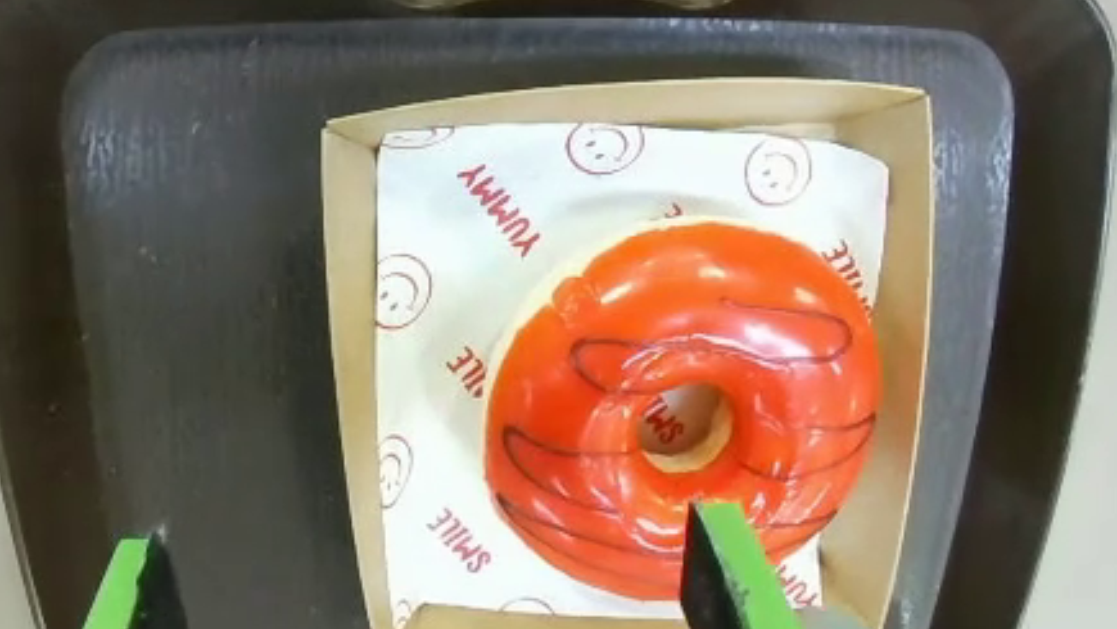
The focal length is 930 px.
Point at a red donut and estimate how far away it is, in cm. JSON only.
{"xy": [727, 306], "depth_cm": 19.0}
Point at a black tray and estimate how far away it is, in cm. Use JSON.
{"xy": [196, 319], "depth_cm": 23.2}
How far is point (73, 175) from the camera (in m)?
0.22
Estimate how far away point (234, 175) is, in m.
0.22
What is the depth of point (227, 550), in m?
0.25
